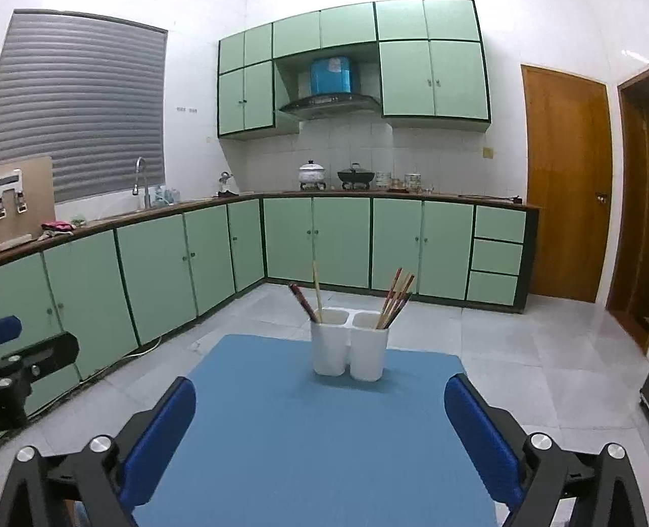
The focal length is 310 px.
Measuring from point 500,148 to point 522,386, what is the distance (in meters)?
1.919

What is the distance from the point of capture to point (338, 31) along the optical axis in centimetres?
198.5

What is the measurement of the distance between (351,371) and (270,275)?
219.2 centimetres

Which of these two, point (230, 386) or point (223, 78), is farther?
point (223, 78)

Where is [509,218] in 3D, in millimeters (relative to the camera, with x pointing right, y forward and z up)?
(1251, 1828, 326)

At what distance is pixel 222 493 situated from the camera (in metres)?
0.320

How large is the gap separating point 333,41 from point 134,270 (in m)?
2.201

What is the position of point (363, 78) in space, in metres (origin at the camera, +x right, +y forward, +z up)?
(0.359, 2.453, 1.693)

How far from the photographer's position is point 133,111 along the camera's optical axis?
1.778m

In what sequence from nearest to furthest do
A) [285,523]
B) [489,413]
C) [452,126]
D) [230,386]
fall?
[489,413]
[285,523]
[230,386]
[452,126]

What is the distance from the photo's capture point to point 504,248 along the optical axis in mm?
1890

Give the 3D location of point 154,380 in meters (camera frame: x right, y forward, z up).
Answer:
(-0.855, 1.310, -0.572)

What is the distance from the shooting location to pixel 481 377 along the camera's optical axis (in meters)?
1.313

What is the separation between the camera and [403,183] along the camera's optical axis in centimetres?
227.8

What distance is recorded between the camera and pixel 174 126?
7.187 ft

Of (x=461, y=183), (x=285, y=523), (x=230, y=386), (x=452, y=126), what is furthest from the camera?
(x=461, y=183)

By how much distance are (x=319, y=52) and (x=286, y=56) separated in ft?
0.942

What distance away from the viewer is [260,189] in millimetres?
3146

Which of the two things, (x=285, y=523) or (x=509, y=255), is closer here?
(x=285, y=523)

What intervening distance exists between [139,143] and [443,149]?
242.5 cm

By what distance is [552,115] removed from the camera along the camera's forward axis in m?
1.886

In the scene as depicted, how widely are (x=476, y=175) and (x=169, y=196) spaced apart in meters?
2.503

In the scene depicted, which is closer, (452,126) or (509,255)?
(509,255)
